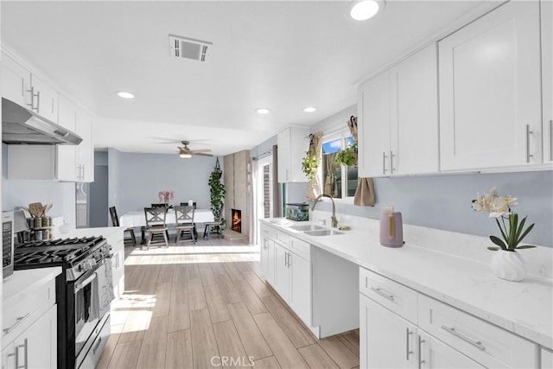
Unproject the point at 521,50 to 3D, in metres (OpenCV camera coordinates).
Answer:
(1.15, -0.63, 1.19)

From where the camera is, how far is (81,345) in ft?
5.59

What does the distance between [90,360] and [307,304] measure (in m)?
1.73

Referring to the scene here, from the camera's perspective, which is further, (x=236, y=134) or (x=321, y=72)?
(x=236, y=134)

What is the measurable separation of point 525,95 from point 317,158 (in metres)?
2.43

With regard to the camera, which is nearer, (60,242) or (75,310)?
(75,310)

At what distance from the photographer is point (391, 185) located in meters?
2.36

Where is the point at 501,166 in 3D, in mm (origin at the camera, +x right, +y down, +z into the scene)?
(1114, -90, 1264)

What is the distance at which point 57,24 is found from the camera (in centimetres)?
145

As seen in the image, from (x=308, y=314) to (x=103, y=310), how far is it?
171cm

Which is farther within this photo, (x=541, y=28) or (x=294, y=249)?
(x=294, y=249)

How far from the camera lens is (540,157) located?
1.13 m

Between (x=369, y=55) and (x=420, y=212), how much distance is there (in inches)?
50.1

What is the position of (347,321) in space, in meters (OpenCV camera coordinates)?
(0.68, 1.31, 2.44)

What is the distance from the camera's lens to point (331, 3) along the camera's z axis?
4.30ft

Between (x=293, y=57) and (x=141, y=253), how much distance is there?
508 cm

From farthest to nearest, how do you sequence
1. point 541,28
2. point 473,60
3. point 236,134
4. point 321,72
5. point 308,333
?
point 236,134 > point 308,333 > point 321,72 > point 473,60 > point 541,28

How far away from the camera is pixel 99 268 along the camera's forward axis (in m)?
2.02

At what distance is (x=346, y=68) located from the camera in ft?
6.52

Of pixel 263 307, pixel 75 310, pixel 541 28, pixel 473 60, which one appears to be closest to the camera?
pixel 541 28

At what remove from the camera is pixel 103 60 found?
5.99 feet

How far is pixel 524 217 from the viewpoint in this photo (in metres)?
1.43

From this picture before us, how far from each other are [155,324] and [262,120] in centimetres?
266
